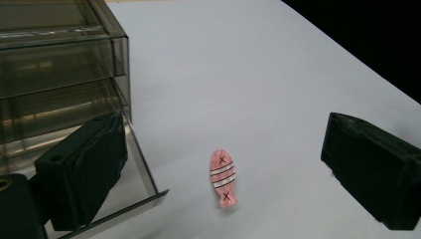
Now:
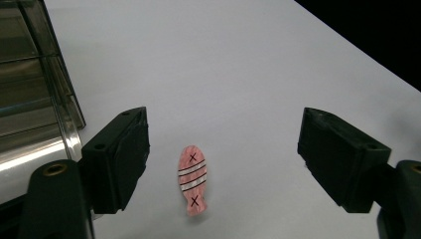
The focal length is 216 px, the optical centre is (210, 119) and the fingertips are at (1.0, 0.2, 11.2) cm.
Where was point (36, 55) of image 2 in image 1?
[112, 75]
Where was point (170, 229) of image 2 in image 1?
[207, 219]
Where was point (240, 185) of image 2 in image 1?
[263, 184]
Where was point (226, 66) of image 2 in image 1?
[246, 78]
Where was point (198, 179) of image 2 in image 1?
[228, 178]
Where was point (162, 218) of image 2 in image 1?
[200, 210]
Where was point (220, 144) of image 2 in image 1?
[244, 149]
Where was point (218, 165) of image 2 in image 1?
[244, 167]
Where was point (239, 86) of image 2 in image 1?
[258, 97]
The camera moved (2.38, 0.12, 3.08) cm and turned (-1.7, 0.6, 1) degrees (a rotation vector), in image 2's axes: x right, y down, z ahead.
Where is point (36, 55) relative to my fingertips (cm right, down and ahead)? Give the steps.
Match in image 1: (112, 75)
Lens distortion: small
Corrected for the turn = (112, 75) rotated by (1.7, -0.6, -1) degrees = (108, 70)
Parallax in x = 108 − 36 = 72 px
Pixels from centre = 108 − 210 = -102 px
Depth = (focal length × move right − pixels from centre × move ahead) ÷ parallax = (216 × 2.38 − (-102) × 3.08) ÷ 72 = (514.08 − (-314.16)) ÷ 72 = 828.24 ÷ 72 = 11.5 cm
Right of the camera ≈ -9.4 cm
Down from the camera ≈ -3.5 cm
Offset = (right, down, depth) − fingertips = (-9.4, -3.5, 11.5) − (1.0, 0.2, 11.2) = (-10.4, -3.7, 0.3) cm
Between the fingers? no
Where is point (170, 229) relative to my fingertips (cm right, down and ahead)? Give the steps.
Match in image 1: (207, 219)
Lens distortion: small
Corrected for the turn = (207, 219) rotated by (1.7, -0.6, -1) degrees = (206, 211)
Parallax in x = 206 − 170 = 36 px
Pixels from centre = 206 − 210 = -4 px
Depth = (focal length × move right − pixels from centre × move ahead) ÷ parallax = (216 × 2.38 − (-4) × 3.08) ÷ 36 = (514.08 − (-12.32)) ÷ 36 = 526.4 ÷ 36 = 14.6 cm
Right of the camera = (x − centre x) × depth ÷ focal length = (170 − 210) × 14.6 ÷ 216 = -2.7 cm
Down from the camera = (y − centre y) × depth ÷ focal length = (229 − 119) × 14.6 ÷ 216 = 7.4 cm
Offset = (right, down, depth) − fingertips = (-2.7, 7.4, 14.6) − (1.0, 0.2, 11.2) = (-3.7, 7.2, 3.4) cm
Between the fingers? no
